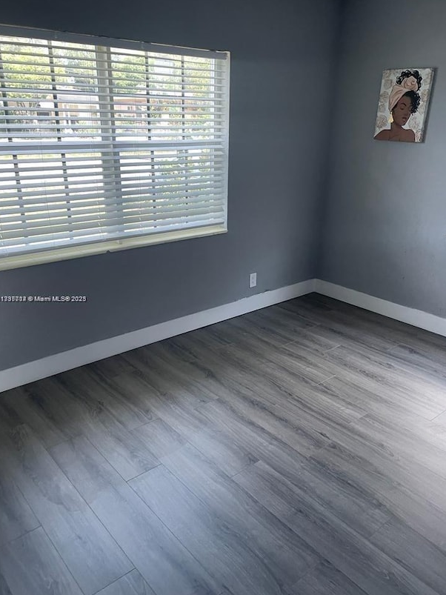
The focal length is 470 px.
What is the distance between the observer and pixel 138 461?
2283 millimetres

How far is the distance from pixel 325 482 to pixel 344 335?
1.65 m

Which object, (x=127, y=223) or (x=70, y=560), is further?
(x=127, y=223)

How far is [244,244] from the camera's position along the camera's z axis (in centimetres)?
377

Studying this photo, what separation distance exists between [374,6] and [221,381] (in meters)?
3.03

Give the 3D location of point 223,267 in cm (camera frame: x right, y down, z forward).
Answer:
(0, -24, 368)

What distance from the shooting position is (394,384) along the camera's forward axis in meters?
2.99

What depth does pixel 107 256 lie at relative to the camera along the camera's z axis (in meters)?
3.02

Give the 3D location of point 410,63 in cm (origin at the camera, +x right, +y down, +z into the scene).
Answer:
(137, -171, 344)

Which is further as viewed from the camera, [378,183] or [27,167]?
[378,183]

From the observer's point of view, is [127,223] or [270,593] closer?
[270,593]

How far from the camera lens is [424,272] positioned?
145 inches

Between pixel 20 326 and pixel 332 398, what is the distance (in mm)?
1893

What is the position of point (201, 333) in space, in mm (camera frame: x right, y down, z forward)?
(-161, 272, 3607)

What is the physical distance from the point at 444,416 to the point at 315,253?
2094mm

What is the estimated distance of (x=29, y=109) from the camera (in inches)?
98.6

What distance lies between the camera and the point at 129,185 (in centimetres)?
300

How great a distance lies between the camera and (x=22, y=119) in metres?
2.50

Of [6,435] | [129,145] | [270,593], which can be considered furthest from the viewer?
[129,145]

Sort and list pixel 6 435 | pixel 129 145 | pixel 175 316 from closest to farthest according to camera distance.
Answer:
1. pixel 6 435
2. pixel 129 145
3. pixel 175 316

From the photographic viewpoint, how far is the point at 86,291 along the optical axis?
298 centimetres

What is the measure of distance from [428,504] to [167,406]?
141 centimetres

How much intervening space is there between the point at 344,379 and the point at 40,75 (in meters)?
2.50
